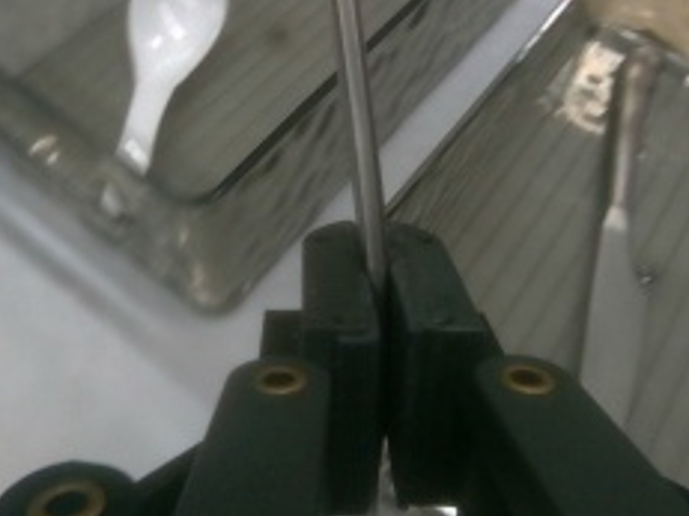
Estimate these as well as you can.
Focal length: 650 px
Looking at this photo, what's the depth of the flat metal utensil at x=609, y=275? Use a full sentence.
The distance between the lens and the flat metal utensil at x=609, y=275 is 0.256m.
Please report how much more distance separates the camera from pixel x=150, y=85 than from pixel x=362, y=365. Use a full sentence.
With pixel x=362, y=365 set to zero depth, pixel x=150, y=85 sits at 0.186m.
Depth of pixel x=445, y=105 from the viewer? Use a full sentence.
From where the picture was taken, pixel x=445, y=105 is about 0.292m away.
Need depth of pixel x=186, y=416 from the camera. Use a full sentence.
The depth of pixel x=186, y=416 is 0.215m.
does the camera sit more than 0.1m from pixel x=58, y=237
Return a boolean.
true
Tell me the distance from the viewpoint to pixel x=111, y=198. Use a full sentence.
Measured from the camera, pixel x=111, y=198 is 0.196m away.
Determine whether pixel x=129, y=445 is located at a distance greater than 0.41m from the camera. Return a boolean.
false
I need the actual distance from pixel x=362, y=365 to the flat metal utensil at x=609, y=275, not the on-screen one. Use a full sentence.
A string stretched from pixel x=362, y=365 to the flat metal utensil at x=609, y=275 would measure 0.206m.
